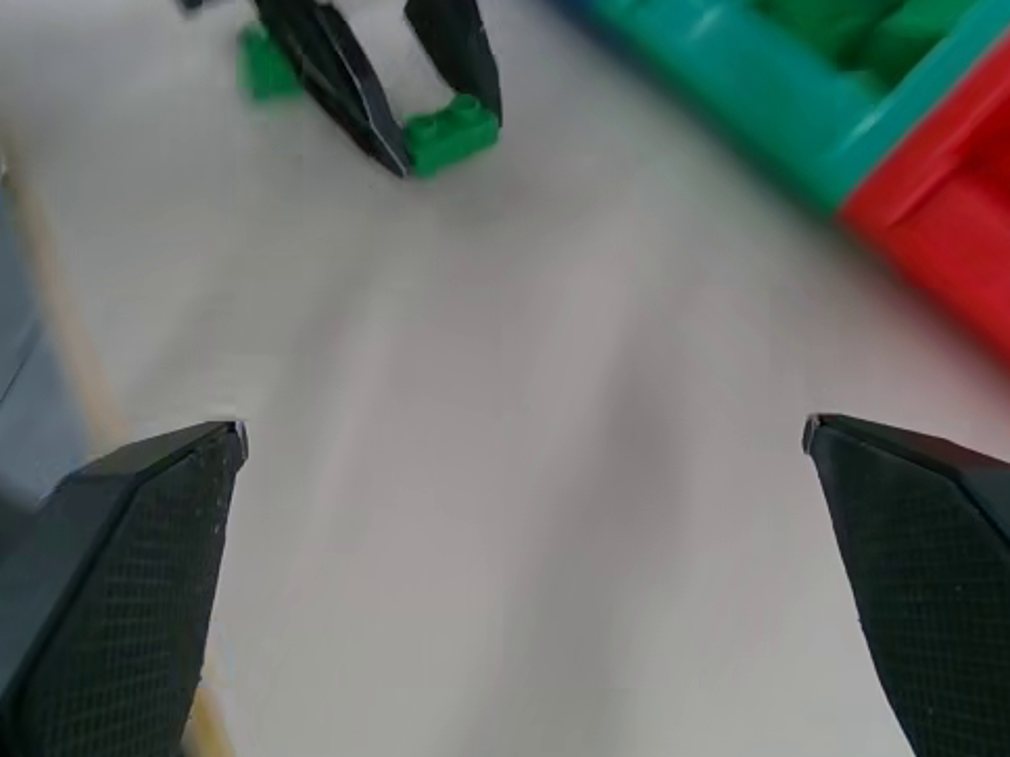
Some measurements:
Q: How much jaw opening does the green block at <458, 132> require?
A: 1.7 cm
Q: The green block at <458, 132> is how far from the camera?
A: 26.1 cm
